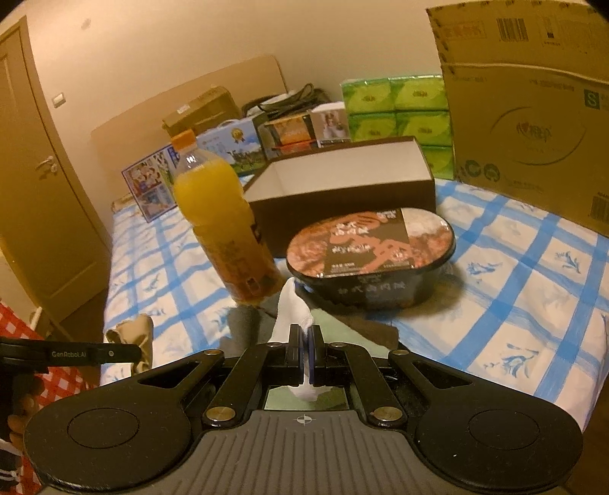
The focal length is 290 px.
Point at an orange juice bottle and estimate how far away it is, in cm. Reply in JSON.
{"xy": [208, 191], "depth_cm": 32.3}
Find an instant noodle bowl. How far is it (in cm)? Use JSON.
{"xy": [369, 258], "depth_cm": 31.2}
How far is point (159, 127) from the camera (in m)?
1.429
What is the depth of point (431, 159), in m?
0.583
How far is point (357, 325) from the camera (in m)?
0.289
